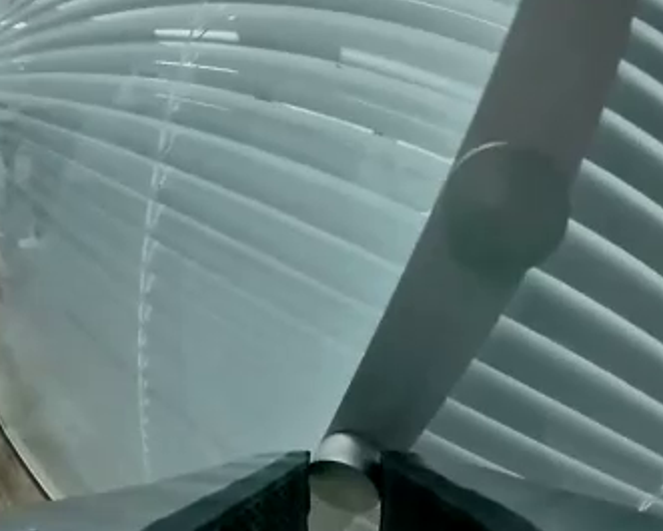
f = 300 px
### Camera-wise, pixel (369,255) or pixel (449,267), which is closer?
1: pixel (369,255)
2: pixel (449,267)
2

### Pixel (443,127) is how far from the camera?
1: 112 mm
2: 65 mm
1

### How do pixel (581,203) and pixel (491,387) compare, which is closer to the camera?
1: pixel (491,387)
2: pixel (581,203)
2

### What's the z-distance of pixel (381,249) from the camera?
1: 449 mm
2: 69 mm
3: 241 mm
4: 129 mm
4

